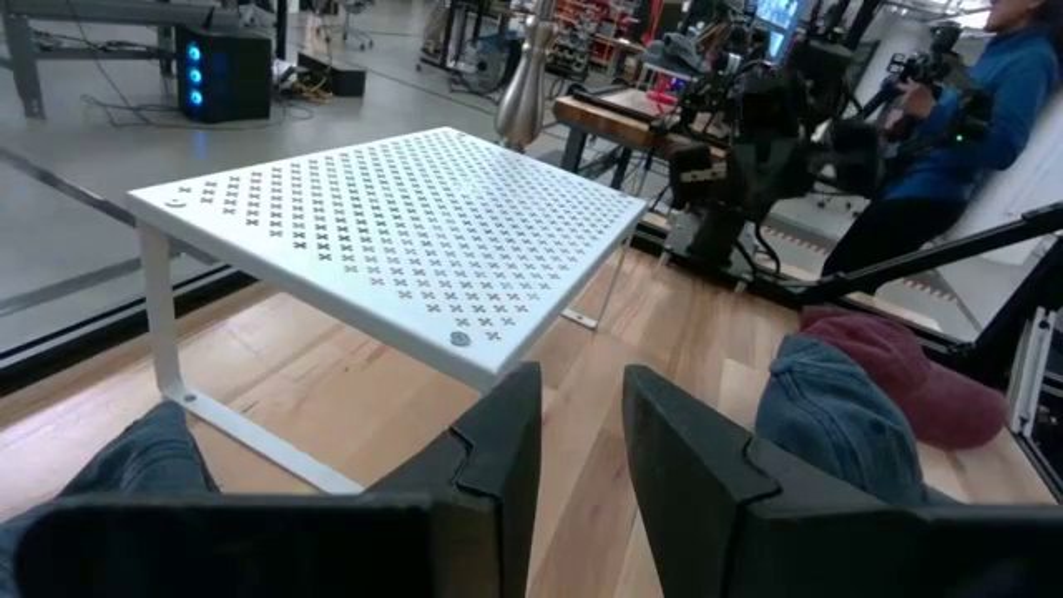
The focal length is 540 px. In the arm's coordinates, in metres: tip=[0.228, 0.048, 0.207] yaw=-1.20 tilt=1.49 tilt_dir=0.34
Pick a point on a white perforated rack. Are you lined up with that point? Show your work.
White perforated rack: pixel (391, 225)
Where the gripper would land, going straight down: below the picture
Error right in the picture ≈ -0.085 m
Error up in the picture ≈ 0.221 m
Picture right, in the arm's axes = (cos(yaw), sin(yaw)) = (cos(-1.20), sin(-1.20)) = (0.362, -0.932)
Picture up, in the arm's axes = (-sin(yaw), cos(yaw)) = (0.932, 0.362)
Move = error right × picture right + error up × picture up = -0.085 × (0.362, -0.932) + 0.221 × (0.932, 0.362) = (0.175, 0.159) m
Target = tip + move = (0.228, 0.048) + (0.175, 0.159) = (0.403, 0.207) m
Distance to move = √(0.175² + 0.159²) = 0.236 m
Lined up (within 0.02 m)? 0.236 ≥ 0.02, so no
